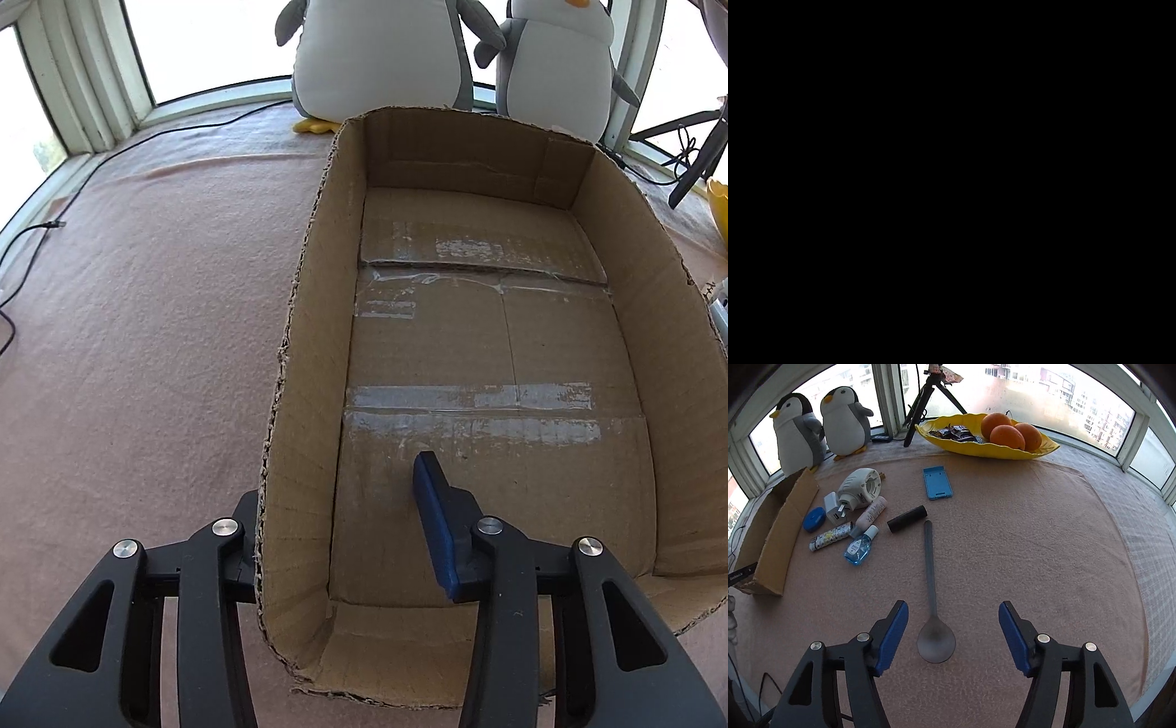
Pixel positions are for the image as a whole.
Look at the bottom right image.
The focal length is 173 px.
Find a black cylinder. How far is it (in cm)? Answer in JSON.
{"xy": [907, 522], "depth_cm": 20.9}
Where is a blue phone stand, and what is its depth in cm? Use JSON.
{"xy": [937, 483], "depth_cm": 25.1}
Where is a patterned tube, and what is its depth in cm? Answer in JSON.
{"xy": [830, 536], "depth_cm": 20.1}
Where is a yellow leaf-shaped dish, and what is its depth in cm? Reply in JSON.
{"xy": [987, 447], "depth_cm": 23.4}
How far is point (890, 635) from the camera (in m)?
0.080
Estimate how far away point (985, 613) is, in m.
0.166
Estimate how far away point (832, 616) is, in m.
0.161
